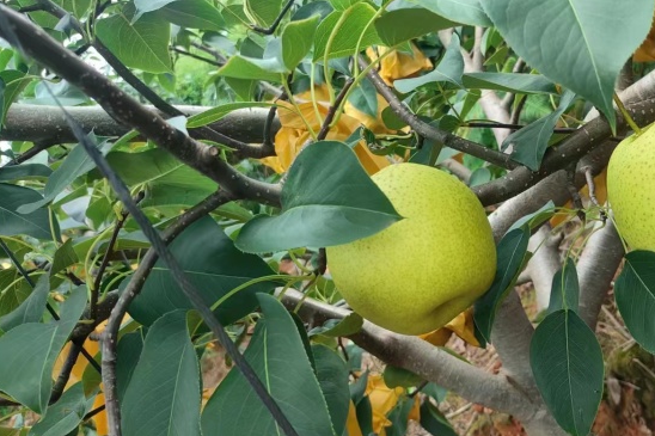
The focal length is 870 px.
For the thick tree branch near (x=421, y=360), the width is 2.3 cm.
From where the picture was taken, the thick tree branch near (x=421, y=360) is about 60.8 cm away.
